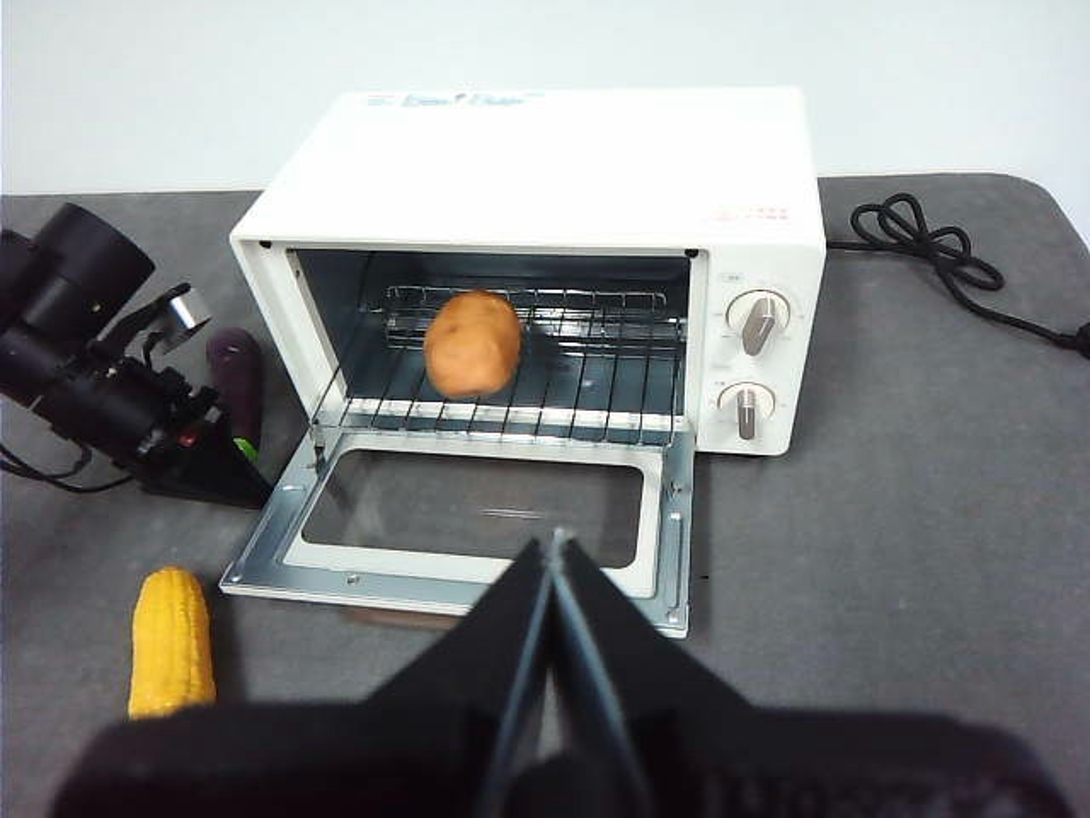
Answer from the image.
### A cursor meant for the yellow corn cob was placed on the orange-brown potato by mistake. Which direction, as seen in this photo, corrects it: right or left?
Left.

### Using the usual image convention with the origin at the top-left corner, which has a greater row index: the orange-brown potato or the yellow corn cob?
The yellow corn cob.

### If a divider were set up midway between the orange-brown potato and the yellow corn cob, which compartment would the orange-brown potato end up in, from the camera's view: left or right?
Right.

